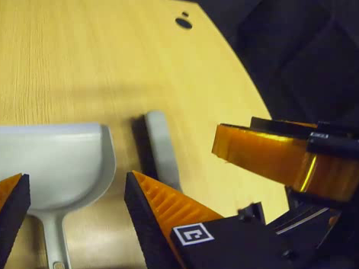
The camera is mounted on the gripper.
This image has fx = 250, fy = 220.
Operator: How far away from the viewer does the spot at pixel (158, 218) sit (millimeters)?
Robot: 106 mm
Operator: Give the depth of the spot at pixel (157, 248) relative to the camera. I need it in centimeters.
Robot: 9.7 cm
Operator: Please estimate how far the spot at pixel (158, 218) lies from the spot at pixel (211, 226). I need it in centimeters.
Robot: 2.5 cm
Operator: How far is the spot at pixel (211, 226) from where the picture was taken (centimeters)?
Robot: 9.6 cm
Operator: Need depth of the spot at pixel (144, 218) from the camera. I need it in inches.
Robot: 4.5 in
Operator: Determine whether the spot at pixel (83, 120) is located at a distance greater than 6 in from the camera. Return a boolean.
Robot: true
